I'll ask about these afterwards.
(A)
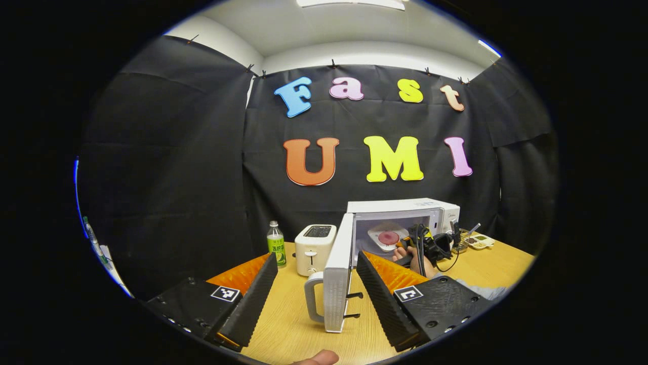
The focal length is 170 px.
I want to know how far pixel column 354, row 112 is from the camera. 859 millimeters
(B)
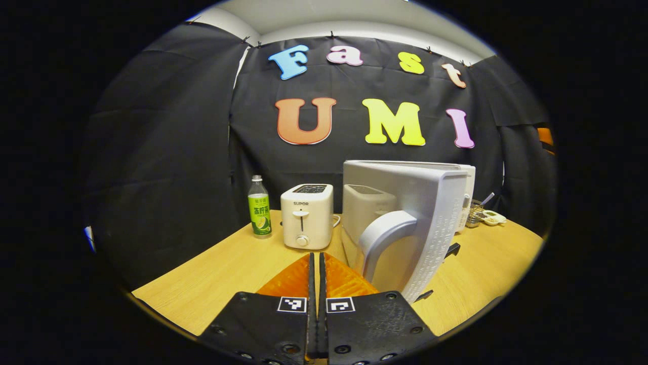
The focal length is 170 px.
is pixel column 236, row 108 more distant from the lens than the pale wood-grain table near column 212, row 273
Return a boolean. true
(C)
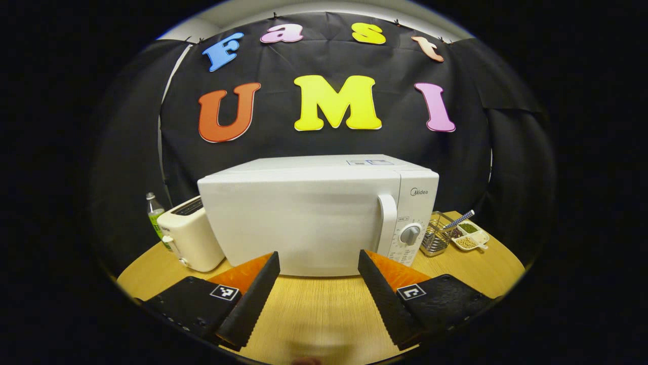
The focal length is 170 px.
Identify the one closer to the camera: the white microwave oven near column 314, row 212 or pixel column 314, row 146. the white microwave oven near column 314, row 212
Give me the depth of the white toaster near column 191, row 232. 222 millimeters
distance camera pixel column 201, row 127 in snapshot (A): 590 millimeters
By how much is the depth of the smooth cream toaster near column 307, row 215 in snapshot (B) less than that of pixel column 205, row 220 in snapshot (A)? 250 millimeters
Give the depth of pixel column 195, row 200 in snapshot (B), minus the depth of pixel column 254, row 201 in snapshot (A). -304 millimeters
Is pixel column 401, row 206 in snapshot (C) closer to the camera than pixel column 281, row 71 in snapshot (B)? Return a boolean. true
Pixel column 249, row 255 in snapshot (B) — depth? 327 millimeters
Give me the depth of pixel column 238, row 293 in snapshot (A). 62 millimeters
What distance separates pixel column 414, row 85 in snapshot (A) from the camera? 801 millimeters
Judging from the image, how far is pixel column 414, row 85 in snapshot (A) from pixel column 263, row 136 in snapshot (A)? 1097 millimeters
